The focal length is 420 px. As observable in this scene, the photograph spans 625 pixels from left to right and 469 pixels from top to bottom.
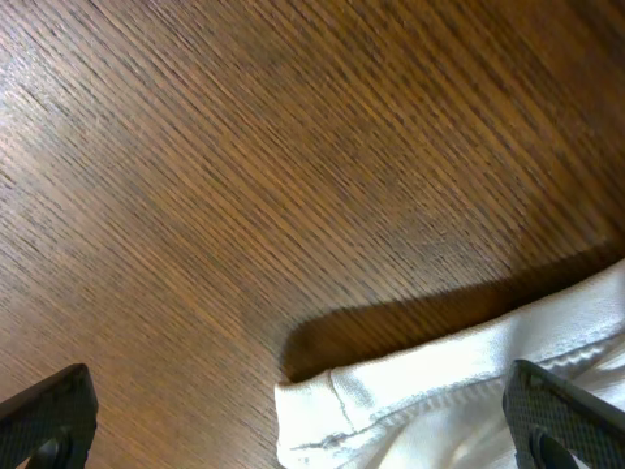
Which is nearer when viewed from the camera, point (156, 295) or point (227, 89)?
point (227, 89)

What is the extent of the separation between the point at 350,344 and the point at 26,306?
103 mm

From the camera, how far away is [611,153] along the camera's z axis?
8.3 centimetres

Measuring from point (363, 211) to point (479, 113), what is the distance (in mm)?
31

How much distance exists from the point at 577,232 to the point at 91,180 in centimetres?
11.5

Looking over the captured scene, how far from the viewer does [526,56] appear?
0.259 feet

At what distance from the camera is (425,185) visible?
0.303ft

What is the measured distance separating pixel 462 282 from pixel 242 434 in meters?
0.087

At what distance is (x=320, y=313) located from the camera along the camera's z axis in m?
0.111

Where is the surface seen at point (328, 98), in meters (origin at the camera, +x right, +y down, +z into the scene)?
(0.003, -0.028, 0.088)

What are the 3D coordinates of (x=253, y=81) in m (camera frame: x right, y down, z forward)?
(-0.013, -0.033, 0.090)

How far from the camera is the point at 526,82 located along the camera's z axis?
0.081 m

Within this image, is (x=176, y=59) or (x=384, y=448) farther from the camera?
(x=384, y=448)

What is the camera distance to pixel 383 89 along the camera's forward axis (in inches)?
3.38

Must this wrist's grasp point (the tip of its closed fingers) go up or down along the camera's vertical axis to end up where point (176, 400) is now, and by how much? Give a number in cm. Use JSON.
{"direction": "down", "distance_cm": 2.0}

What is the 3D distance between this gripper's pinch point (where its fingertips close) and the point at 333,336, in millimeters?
21

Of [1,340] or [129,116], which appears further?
[1,340]

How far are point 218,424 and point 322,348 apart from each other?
50 mm

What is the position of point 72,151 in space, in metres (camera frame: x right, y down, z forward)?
(-0.061, -0.021, 0.105)

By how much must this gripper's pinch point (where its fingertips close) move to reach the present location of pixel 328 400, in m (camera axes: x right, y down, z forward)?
(0.008, 0.014, 0.028)

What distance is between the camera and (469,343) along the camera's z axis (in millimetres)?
106

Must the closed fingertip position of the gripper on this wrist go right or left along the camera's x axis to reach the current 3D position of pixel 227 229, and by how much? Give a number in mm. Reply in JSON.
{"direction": "left", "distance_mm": 18}

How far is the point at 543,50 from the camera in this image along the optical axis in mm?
78

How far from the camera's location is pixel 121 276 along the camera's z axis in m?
0.119

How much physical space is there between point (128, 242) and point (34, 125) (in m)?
0.037

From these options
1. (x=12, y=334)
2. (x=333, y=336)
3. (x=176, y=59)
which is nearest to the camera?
(x=176, y=59)

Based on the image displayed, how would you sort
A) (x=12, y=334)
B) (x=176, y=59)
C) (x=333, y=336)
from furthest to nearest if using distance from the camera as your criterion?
1. (x=12, y=334)
2. (x=333, y=336)
3. (x=176, y=59)
